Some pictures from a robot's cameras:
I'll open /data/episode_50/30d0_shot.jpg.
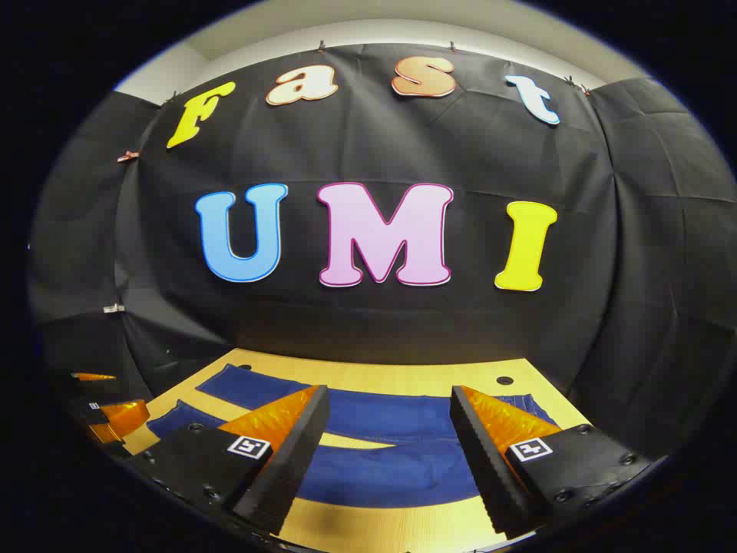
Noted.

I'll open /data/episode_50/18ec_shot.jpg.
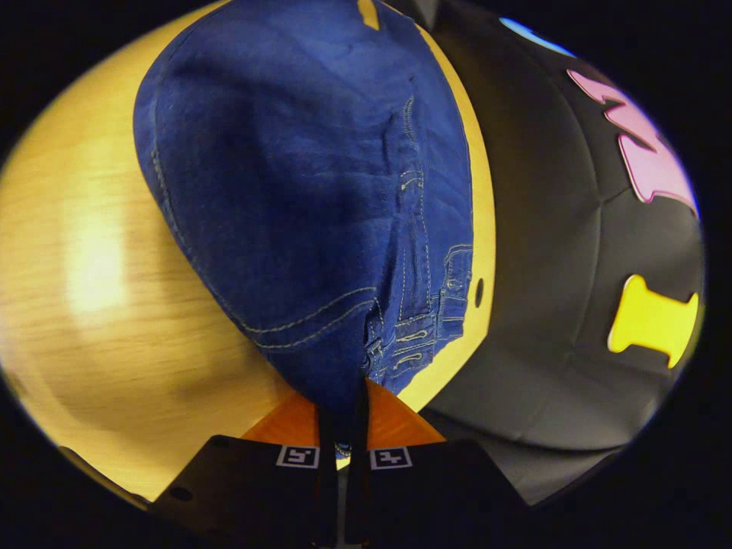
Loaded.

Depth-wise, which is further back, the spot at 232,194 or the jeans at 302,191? My answer is the jeans at 302,191.
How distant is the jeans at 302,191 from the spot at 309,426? Somewhere around 10.9 cm.
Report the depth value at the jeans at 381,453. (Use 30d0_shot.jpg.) It's about 35.5 cm away.
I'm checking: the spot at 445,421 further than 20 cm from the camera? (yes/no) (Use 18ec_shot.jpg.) Yes
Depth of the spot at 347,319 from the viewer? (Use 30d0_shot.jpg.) Somewhere near 67.8 cm.
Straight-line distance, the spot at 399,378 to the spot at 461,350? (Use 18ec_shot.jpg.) The distance is about 24.5 cm.
